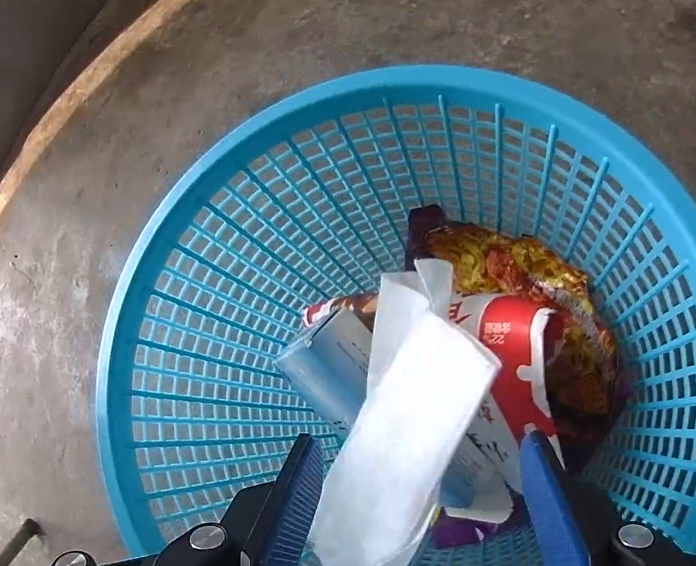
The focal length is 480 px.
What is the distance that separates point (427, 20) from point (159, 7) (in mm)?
532

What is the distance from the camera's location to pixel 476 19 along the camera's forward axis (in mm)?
468

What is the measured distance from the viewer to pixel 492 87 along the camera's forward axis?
0.159 metres

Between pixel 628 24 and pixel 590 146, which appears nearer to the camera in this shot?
pixel 590 146

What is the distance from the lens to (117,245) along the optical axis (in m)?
0.540

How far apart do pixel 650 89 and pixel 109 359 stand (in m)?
0.500

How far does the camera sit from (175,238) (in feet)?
0.638

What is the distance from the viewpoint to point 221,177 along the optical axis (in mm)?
190

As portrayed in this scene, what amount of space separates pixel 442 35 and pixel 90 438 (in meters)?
0.606

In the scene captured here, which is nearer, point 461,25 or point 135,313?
point 135,313

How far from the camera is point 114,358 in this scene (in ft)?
0.604

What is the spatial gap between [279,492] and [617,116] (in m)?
0.446

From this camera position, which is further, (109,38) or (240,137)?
(109,38)

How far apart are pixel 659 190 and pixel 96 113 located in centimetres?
77.9

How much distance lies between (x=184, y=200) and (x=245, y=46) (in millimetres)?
485

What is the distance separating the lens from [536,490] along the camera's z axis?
0.297 feet

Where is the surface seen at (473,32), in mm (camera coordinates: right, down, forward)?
(127, -284, 463)

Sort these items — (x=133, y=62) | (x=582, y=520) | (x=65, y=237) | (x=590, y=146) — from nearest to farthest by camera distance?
(x=582, y=520), (x=590, y=146), (x=65, y=237), (x=133, y=62)

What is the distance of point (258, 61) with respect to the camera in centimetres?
55.4

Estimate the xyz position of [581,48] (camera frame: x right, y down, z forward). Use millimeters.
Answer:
(234, -258, 415)

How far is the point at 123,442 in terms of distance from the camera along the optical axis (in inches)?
7.03

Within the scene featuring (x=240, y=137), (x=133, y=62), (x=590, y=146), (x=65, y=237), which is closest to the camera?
(x=590, y=146)

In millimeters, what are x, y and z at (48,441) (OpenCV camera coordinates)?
(-401, 188, 504)
